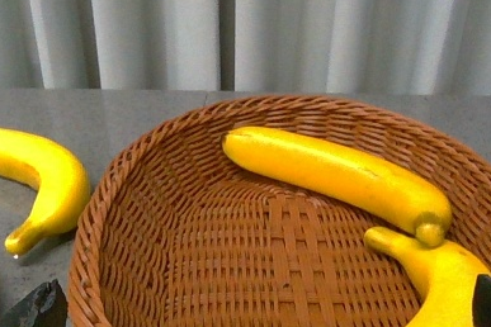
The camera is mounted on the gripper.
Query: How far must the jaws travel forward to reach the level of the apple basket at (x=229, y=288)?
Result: 16 cm
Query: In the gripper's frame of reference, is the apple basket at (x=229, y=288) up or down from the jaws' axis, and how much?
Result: down: 15 cm
